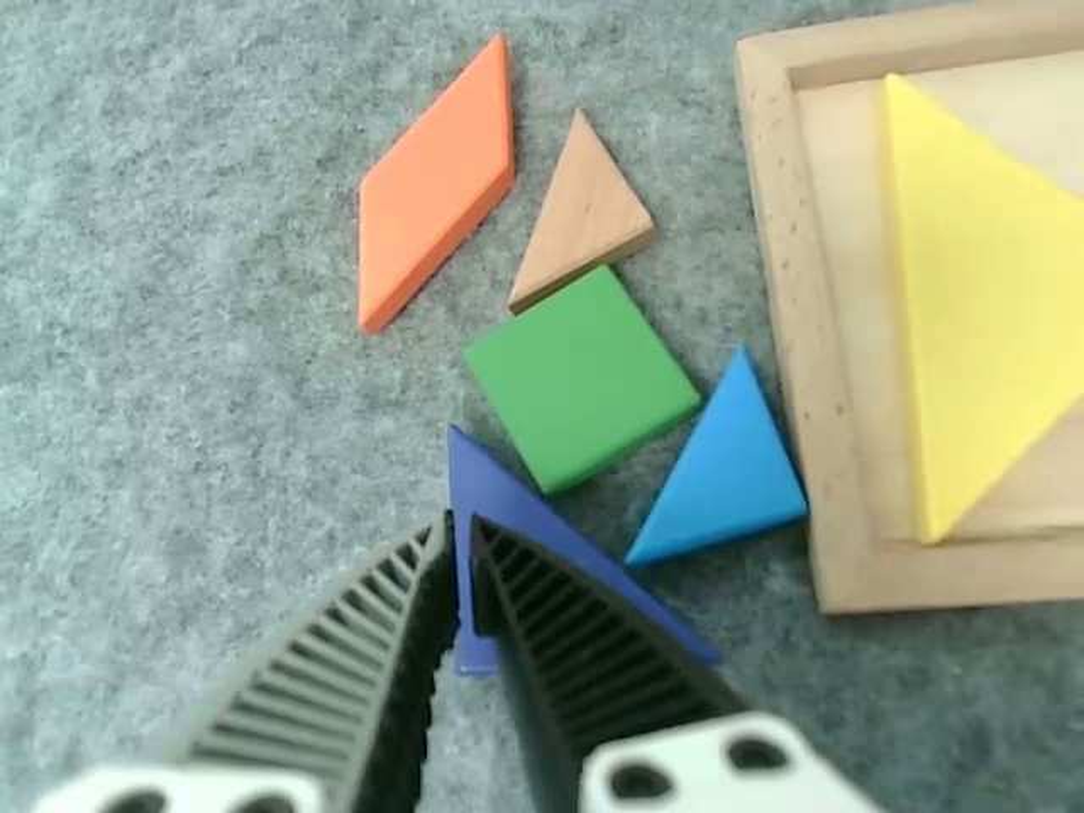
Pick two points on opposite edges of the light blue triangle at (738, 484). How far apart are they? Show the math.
True span: about 2.3 cm
Edges: (681, 454), (801, 517)
Apparent span = sqrt((801 - 681)^2 + (517 - 454)^2) = 136 px
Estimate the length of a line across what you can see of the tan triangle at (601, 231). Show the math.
True span: about 2.3 cm
Edges: (541, 209), (645, 247)
Apparent span = sqrt((645 - 541)^2 + (247 - 209)^2) = 111 px
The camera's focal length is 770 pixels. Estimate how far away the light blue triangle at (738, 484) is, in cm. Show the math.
Depth = focal length * true span / apparent span = 770 * 2.3 / 136 = 13.0 cm
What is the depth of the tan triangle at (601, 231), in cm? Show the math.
Depth = focal length * true span / apparent span = 770 * 2.3 / 111 = 16.0 cm
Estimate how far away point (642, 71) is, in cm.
17.3
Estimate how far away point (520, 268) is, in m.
0.16
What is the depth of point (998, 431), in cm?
13.3
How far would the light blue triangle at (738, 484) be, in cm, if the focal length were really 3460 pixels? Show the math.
Depth = focal length * true span / apparent span = 3460 * 2.3 / 136 = 58.5 cm
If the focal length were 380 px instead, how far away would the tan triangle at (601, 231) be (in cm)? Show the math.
Depth = focal length * true span / apparent span = 380 * 2.3 / 111 = 7.9 cm
